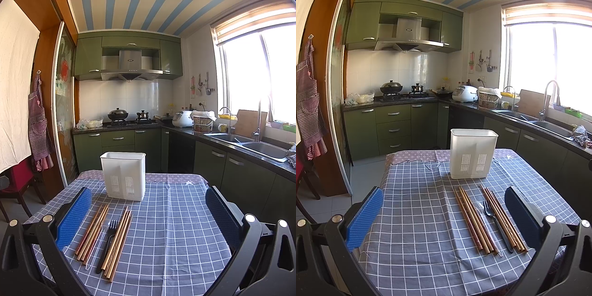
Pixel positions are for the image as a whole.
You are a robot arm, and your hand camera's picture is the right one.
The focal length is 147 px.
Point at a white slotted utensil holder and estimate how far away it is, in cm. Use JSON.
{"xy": [473, 154], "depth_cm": 45.1}
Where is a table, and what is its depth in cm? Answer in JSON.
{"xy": [416, 206], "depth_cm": 36.8}
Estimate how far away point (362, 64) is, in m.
1.67
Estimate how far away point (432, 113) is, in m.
2.03
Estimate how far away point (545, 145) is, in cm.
82.1
